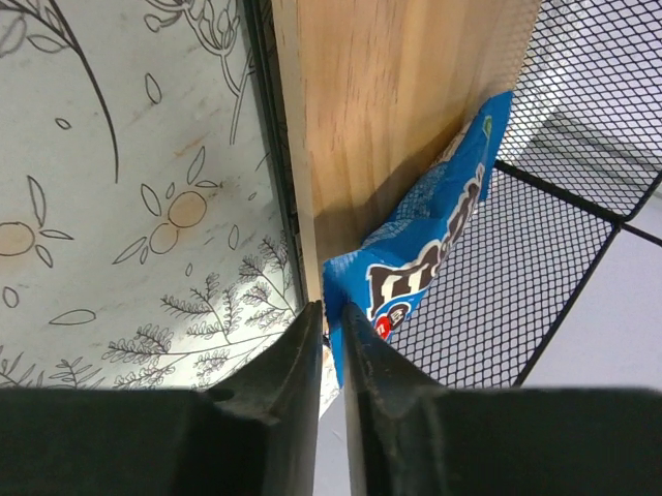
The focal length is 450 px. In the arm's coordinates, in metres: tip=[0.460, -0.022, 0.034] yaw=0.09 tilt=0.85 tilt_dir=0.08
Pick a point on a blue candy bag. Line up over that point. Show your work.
Blue candy bag: at (379, 278)
Where the gripper would land: (264, 258)
Gap right in the image ~ 0.020 m
Gap up in the image ~ 0.000 m
Image right, in the arm's axes = (cos(yaw), sin(yaw)) = (cos(0.09), sin(0.09)) = (0.996, 0.090)
Image up, in the arm's axes = (-sin(yaw), cos(yaw)) = (-0.090, 0.996)
Move = gap right * image right + gap up * image up = 0.020 * (0.996, 0.090) + 0.000 * (-0.090, 0.996) = (0.020, 0.002) m
Target = tip + move = (0.460, -0.022) + (0.020, 0.002) = (0.480, -0.020) m
Length of the move = sqrt(0.020**2 + 0.002**2) = 0.02010 m
Lined up already (within 0.02 m)? 0.02010 >= 0.02, so no
